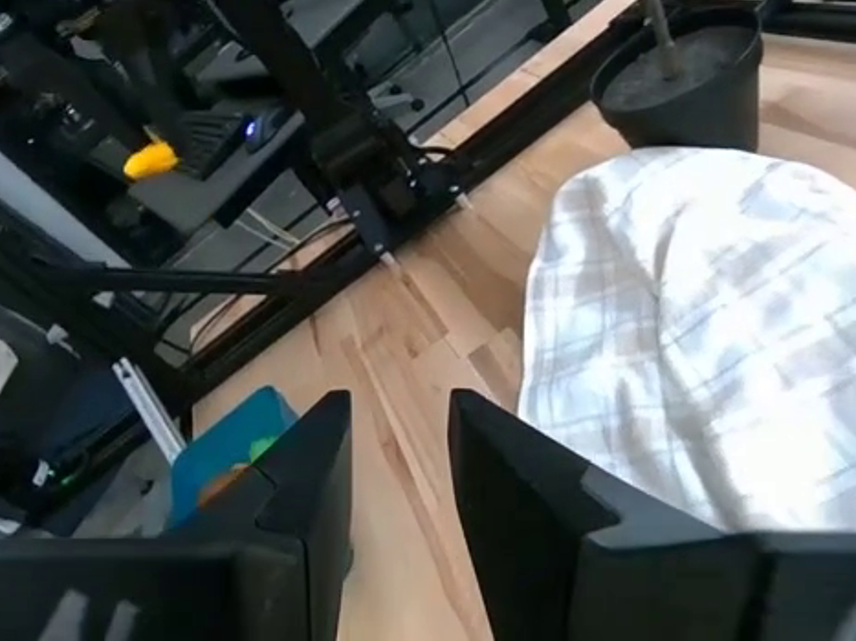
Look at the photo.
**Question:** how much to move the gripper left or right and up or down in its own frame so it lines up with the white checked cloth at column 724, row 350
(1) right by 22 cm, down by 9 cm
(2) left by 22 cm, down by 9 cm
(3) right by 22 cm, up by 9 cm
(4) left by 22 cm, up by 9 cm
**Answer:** (1)

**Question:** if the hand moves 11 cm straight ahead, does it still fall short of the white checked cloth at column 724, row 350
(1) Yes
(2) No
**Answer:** (1)

